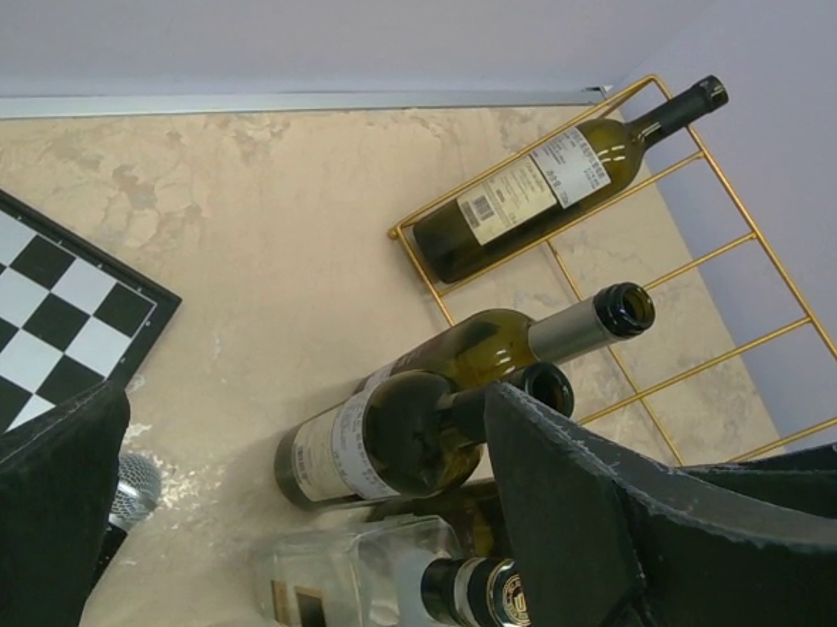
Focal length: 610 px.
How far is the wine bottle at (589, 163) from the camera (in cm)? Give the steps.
True size: about 29.5 cm
Edges: (422, 258), (723, 88)
Apparent size = sqrt((723 - 422)^2 + (258 - 88)^2) = 346 px
Distance = focal length * true size / apparent size = 610 * 29.5 / 346 = 52.0 cm
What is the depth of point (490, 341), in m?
0.380
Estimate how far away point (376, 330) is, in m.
0.587
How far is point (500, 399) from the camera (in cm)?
14.0
